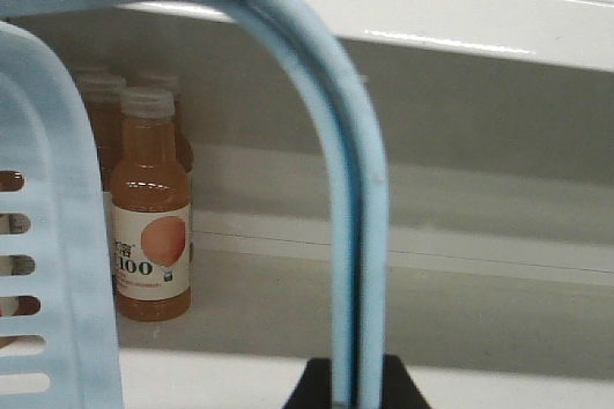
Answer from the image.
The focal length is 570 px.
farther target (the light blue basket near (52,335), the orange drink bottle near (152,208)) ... orange drink bottle
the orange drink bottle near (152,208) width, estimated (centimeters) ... 5.8
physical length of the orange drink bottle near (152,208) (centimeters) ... 19.1
